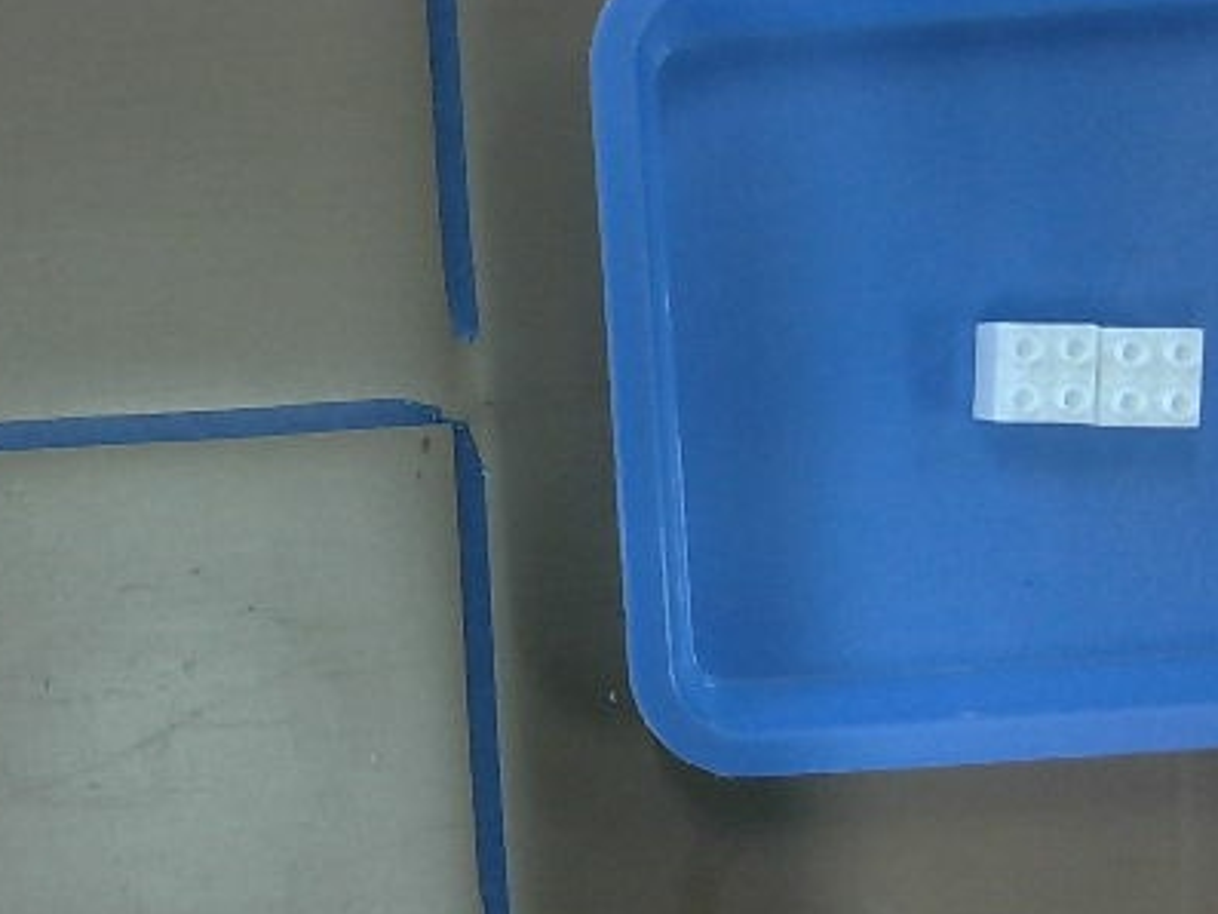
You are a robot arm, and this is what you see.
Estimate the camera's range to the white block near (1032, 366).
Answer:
It's 460mm away.
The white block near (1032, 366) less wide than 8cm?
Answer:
yes
